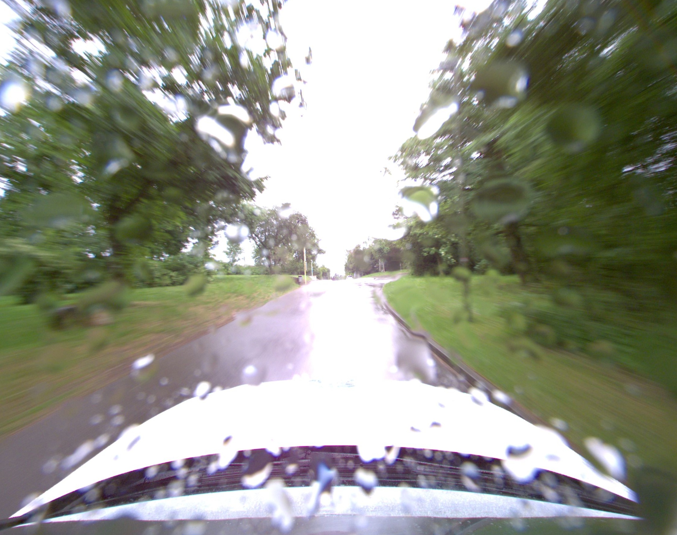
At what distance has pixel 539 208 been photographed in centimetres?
808

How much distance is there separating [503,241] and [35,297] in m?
19.0

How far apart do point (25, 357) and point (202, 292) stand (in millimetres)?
8040

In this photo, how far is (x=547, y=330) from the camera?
4.49 m

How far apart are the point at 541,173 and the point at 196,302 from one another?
991 centimetres

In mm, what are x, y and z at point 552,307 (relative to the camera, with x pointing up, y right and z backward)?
(-570, 3110, -4384)

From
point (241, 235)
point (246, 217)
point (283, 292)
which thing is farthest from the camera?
point (241, 235)

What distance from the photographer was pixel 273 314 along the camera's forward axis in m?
9.38

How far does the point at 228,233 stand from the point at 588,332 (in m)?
22.5

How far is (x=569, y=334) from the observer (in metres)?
4.13

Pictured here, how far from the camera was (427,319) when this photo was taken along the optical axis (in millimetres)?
7026

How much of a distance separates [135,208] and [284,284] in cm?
1169

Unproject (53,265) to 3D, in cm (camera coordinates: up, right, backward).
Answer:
(8, -930, -907)

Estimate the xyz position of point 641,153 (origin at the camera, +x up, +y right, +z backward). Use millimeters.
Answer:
(1431, 3849, -3870)

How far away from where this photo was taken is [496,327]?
551 cm

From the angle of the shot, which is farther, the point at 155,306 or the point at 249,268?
the point at 249,268

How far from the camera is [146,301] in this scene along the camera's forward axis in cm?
903

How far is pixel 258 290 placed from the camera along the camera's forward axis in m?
14.7

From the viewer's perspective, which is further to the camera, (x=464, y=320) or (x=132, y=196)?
(x=132, y=196)

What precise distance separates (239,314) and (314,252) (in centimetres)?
3593

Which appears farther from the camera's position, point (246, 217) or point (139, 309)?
point (246, 217)

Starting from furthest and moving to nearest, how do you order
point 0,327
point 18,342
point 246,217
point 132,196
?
point 246,217 → point 132,196 → point 0,327 → point 18,342

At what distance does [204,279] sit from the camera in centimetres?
1839
